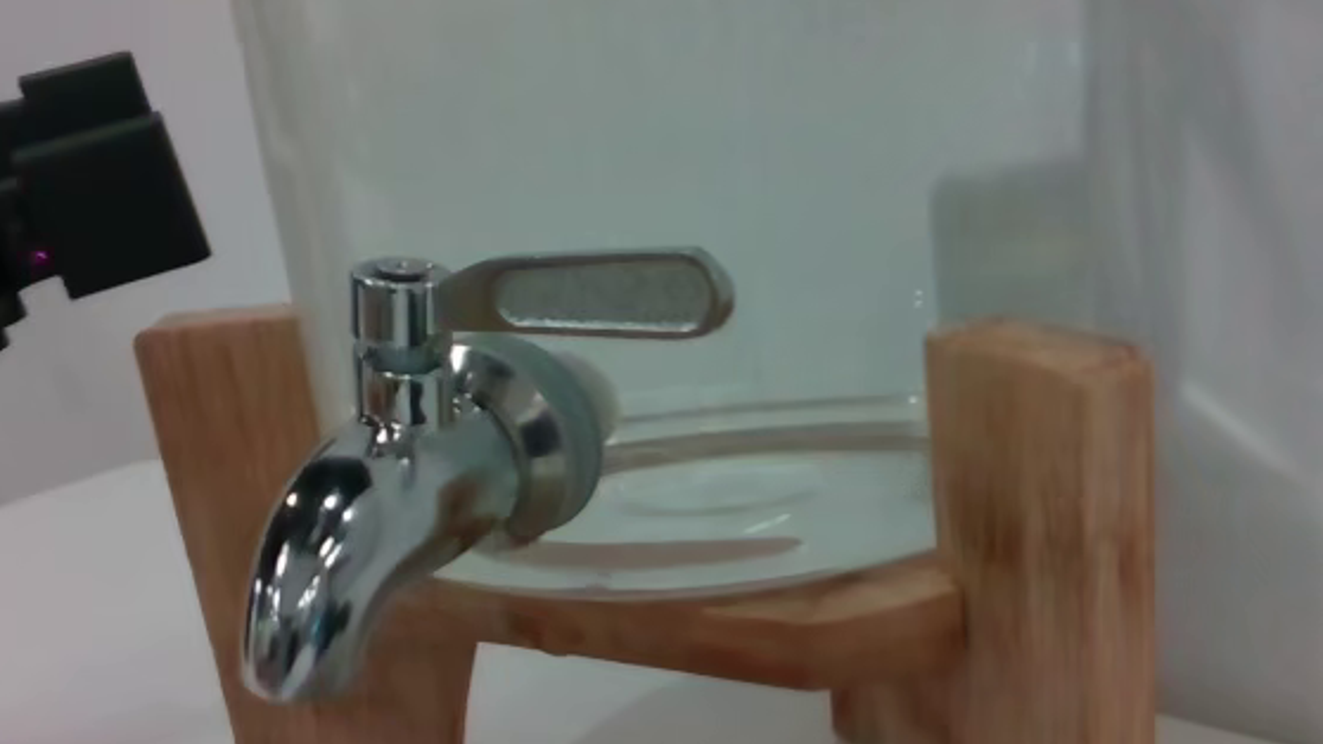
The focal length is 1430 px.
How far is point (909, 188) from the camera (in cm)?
22.2
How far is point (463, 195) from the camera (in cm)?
21.7
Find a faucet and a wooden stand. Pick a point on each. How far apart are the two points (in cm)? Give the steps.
Faucet: pixel (470, 446), depth ≈ 21.0 cm
Wooden stand: pixel (992, 655), depth ≈ 22.9 cm
Gap across the image ≈ 8.6 cm
Depth gap = 22.9 - 21.0 = 1.9 cm
Total distance = sqrt(gap across the image^2 + depth gap^2) = sqrt(8.6^2 + 1.9^2) = 8.8 cm
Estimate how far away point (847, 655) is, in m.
0.225
